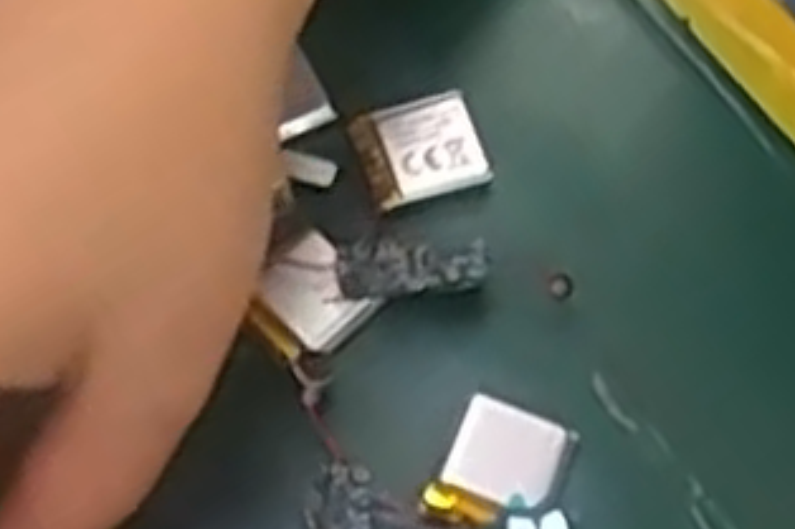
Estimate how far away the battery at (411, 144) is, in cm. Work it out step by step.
Edge pixels: (361, 168), (478, 134)
Actual size: about 2.4 cm
Size in the image = sqrt((478 - 361)^2 + (168 - 134)^2) = 122 px
Focal length: about 1670 px
Distance from the camera = focal length * actual size / size in the image = 1670 * 2.4 / 122 = 32.9 cm
